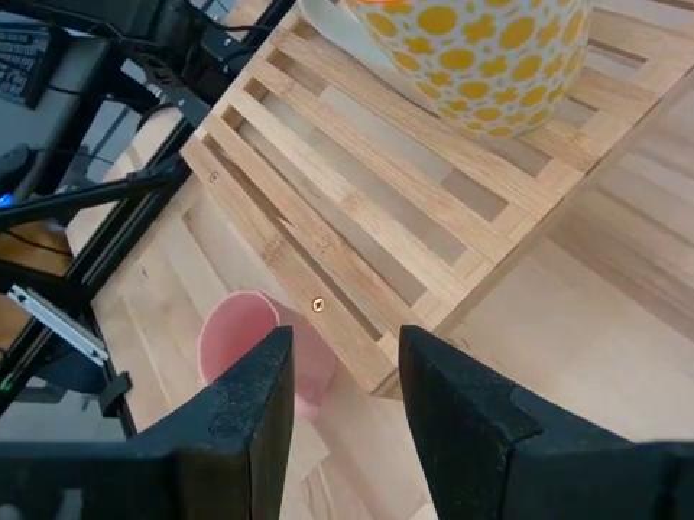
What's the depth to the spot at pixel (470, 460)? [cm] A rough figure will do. 7 cm
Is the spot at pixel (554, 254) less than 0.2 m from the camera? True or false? False
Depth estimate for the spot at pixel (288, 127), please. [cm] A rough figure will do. 32 cm
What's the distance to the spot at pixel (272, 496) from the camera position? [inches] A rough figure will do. 3 in
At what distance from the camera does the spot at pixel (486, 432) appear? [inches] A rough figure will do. 3 in
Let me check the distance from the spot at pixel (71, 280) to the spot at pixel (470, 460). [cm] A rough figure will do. 71 cm
